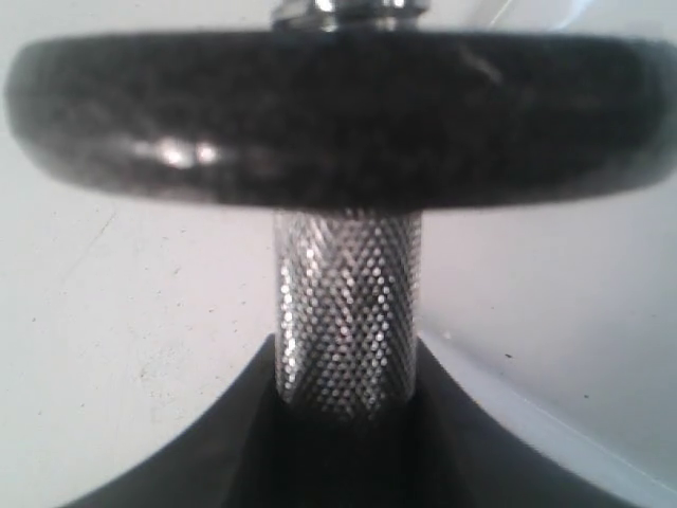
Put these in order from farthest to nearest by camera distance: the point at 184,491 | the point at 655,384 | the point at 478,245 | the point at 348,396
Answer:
the point at 478,245 > the point at 655,384 > the point at 348,396 > the point at 184,491

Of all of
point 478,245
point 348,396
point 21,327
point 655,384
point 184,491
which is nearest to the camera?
point 184,491

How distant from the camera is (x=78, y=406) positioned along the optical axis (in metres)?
0.24

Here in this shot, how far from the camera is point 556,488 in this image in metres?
0.06

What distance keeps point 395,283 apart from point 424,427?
0.02m

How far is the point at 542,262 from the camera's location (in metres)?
0.20

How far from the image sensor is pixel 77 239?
0.29 m

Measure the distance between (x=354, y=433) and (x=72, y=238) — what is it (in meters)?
0.25

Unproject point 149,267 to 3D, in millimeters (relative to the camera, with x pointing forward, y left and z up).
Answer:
(263, 94, -18)

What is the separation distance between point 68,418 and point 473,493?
0.24 metres

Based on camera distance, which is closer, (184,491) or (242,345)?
(184,491)

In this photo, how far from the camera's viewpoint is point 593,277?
7.60 inches

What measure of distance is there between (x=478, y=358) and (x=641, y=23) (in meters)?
0.16

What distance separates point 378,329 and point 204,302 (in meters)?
0.18

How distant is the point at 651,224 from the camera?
0.19 m

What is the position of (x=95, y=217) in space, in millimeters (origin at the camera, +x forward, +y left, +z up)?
(289, 133, 7)

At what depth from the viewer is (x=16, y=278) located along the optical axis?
0.29 m

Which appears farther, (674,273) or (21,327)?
(21,327)

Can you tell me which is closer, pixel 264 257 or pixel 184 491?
pixel 184 491

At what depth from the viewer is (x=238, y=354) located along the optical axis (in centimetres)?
22.8

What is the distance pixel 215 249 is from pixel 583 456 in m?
0.17

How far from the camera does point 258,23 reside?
1.009 feet

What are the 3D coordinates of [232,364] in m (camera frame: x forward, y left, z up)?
(0.227, 0.045, -0.058)
